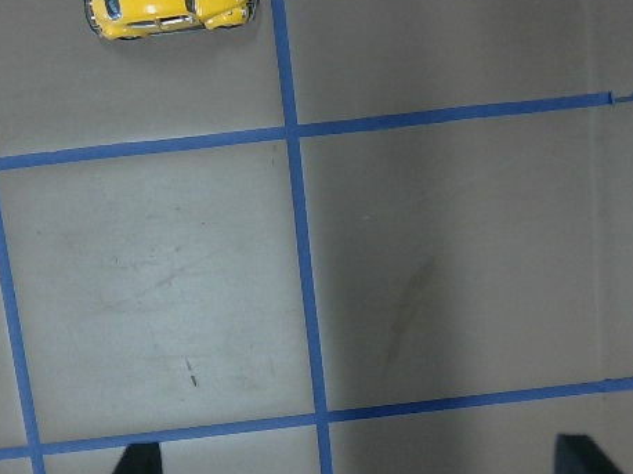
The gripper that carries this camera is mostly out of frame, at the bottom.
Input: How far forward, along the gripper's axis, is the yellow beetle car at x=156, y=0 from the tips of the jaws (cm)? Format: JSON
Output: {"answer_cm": 31.7}
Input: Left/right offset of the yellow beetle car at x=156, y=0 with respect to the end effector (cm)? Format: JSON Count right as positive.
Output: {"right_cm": -11.9}
